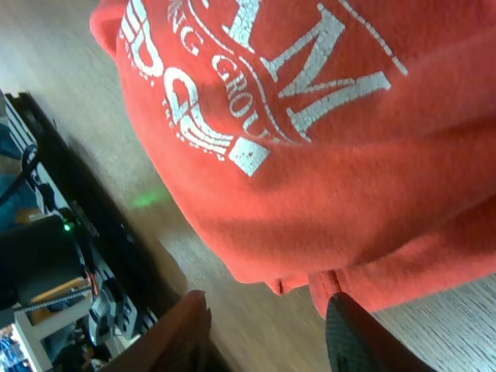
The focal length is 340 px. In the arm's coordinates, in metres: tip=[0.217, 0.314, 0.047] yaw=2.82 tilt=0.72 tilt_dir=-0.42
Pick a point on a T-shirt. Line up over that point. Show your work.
T-shirt: pixel (367, 130)
Where the gripper would land: (304, 277)
Error right in the picture ~ 0.019 m
Error up in the picture ~ 0.051 m
Picture right, in the arm's axes = (cos(yaw), sin(yaw)) = (cos(2.82), sin(2.82)) = (-0.949, 0.316)
Picture up, in the arm's axes = (-sin(yaw), cos(yaw)) = (-0.316, -0.949)
Move = error right * picture right + error up * picture up = 0.019 * (-0.949, 0.316) + 0.051 * (-0.316, -0.949) = (-0.034, -0.042) m
Goal = tip + move = (0.217, 0.314) + (-0.034, -0.042) = (0.183, 0.272) m
Distance to move = sqrt((-0.034)**2 + (-0.042)**2) = 0.054 m
Lined up before moving (within 0.02 m)? 0.054 >= 0.02, so no
